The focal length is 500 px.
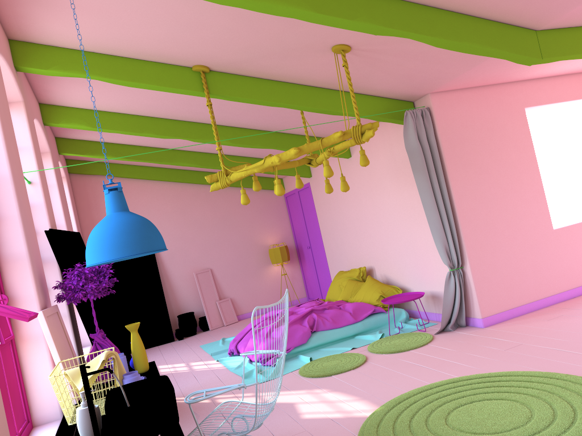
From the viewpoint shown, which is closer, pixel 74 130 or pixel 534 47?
pixel 534 47

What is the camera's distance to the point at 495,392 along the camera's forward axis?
3971mm

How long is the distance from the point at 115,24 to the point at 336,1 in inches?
83.1

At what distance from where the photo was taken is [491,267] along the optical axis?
20.4ft

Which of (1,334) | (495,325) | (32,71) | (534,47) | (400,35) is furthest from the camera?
(495,325)

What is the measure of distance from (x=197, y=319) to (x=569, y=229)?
24.3 ft

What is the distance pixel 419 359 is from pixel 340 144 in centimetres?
246

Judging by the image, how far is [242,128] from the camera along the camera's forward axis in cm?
780

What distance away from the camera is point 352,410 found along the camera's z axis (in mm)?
4397

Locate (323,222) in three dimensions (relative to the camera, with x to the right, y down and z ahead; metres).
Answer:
(0.64, -0.03, 10.02)

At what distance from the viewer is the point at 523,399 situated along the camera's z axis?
3.69 metres

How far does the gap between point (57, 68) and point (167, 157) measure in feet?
13.4

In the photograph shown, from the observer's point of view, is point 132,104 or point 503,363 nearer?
point 503,363

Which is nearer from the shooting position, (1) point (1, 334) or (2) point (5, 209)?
(1) point (1, 334)

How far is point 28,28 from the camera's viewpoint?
15.7ft

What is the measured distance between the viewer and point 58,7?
4.39m

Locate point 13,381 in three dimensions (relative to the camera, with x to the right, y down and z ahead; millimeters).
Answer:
(-1807, 1032, 3288)

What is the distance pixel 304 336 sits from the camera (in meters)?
6.84

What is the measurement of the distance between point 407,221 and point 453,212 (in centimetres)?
105

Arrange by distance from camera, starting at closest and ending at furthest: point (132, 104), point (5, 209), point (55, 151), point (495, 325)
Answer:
point (5, 209) → point (495, 325) → point (132, 104) → point (55, 151)

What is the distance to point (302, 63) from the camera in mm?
5412

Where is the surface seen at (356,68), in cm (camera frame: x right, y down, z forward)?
(71, -169, 551)

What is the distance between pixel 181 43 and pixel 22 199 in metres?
2.24
